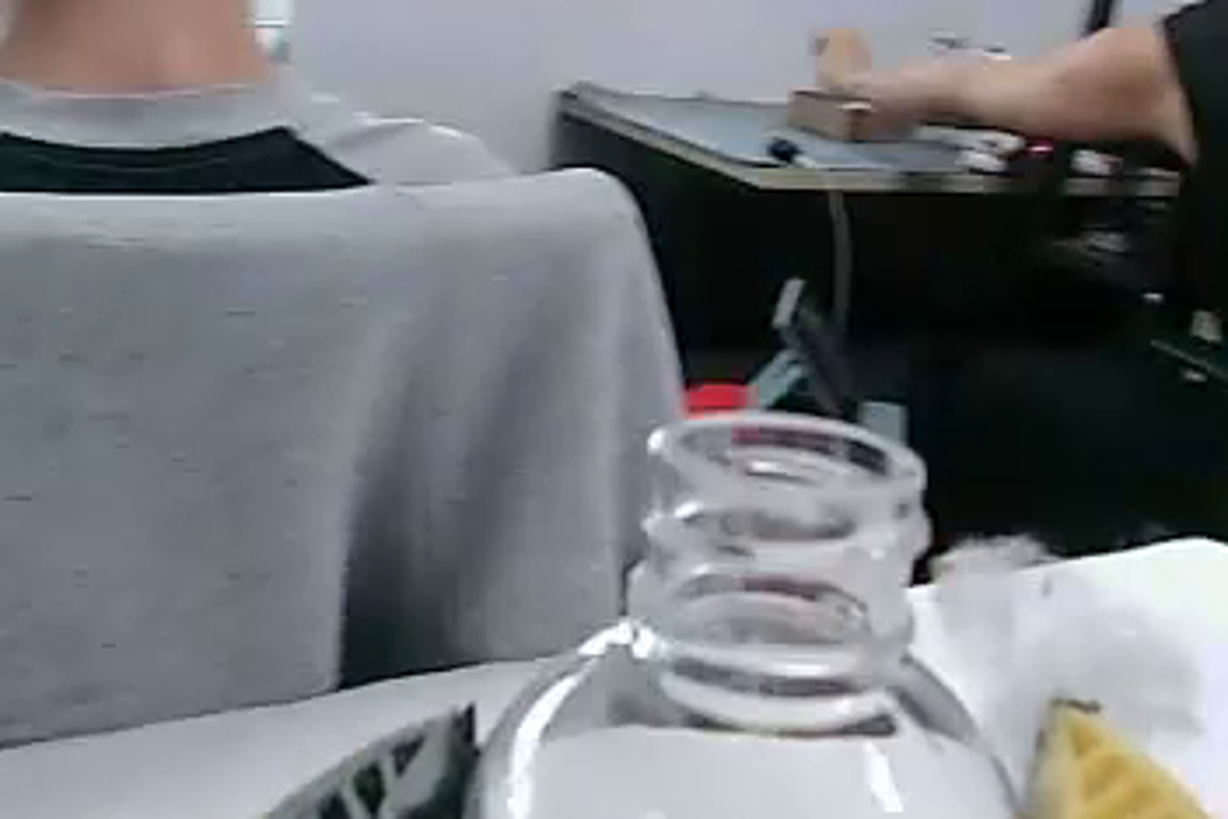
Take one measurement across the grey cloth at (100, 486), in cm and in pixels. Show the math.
True span ≈ 17.2 cm
Edge pixels: (98, 729), (104, 200)
Apparent span = √((104 − 98)² + (729 − 200)²) = 529 px
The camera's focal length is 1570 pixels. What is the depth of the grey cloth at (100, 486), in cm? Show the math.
Distance = focal length × true span ÷ apparent span = 1570 × 17.2 ÷ 529 = 51.0 cm
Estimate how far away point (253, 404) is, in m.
0.516
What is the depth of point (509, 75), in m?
2.550
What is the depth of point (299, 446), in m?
0.529
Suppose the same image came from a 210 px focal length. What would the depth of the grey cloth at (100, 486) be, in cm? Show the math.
Distance = focal length × true span ÷ apparent span = 210 × 17.2 ÷ 529 = 6.8 cm
